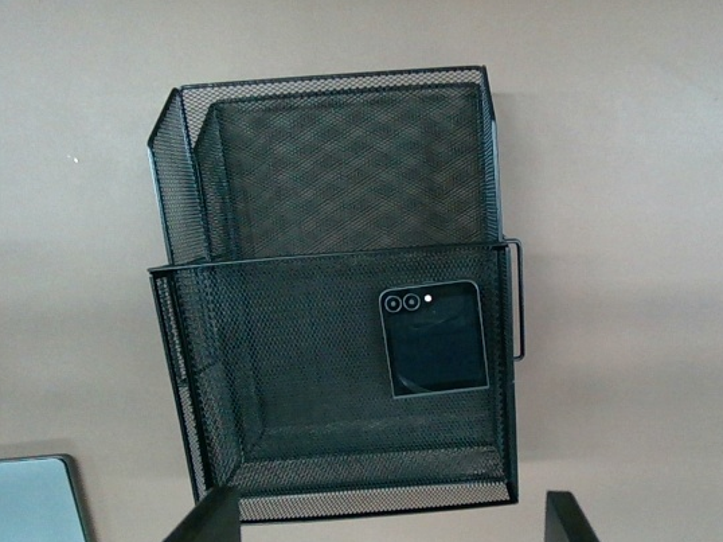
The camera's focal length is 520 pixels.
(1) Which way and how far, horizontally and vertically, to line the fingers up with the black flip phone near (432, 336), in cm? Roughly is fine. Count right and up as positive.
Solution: (1, 2)
